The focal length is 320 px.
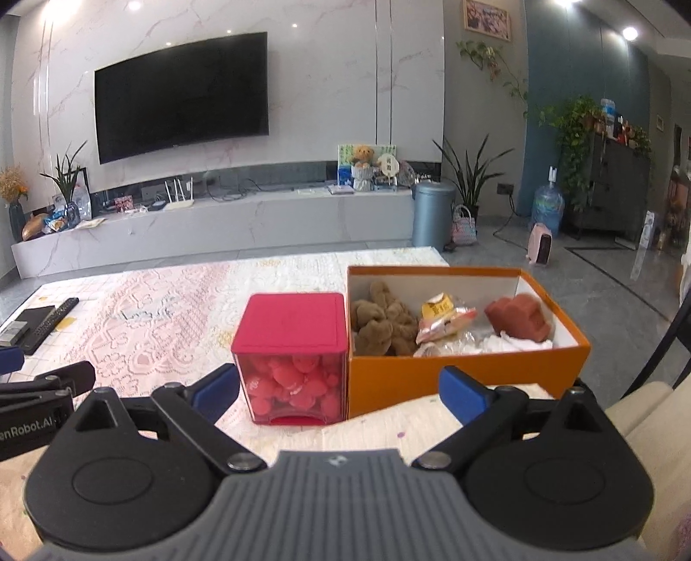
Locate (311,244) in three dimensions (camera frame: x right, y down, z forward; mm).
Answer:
(-180, -295, 1977)

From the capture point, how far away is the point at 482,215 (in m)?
2.339

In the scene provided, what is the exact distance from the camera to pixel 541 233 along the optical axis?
1617mm

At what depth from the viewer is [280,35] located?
1.508 m

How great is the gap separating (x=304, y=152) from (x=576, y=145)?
7.025ft

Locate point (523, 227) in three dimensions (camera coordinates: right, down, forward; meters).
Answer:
(1.513, -0.544, 2.340)

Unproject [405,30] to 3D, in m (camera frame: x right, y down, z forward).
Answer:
(0.426, -1.733, 1.578)

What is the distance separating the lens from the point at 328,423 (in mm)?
357

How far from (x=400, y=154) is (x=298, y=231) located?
0.877 metres

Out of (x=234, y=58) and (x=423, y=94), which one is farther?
(x=423, y=94)

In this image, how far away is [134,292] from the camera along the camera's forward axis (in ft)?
2.110

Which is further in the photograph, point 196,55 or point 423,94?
point 423,94

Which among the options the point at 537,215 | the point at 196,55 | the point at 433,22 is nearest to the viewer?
the point at 196,55

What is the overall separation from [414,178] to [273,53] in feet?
4.112

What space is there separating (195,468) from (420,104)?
7.545 ft

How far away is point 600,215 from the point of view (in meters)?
2.093

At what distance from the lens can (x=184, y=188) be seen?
1875 mm

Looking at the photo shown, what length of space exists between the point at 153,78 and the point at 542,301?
222.9 centimetres

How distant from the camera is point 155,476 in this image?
0.048 meters

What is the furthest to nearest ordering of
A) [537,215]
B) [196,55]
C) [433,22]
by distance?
[537,215] > [433,22] > [196,55]

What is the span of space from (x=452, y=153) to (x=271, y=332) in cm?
219.0

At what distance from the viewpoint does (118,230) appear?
5.606ft
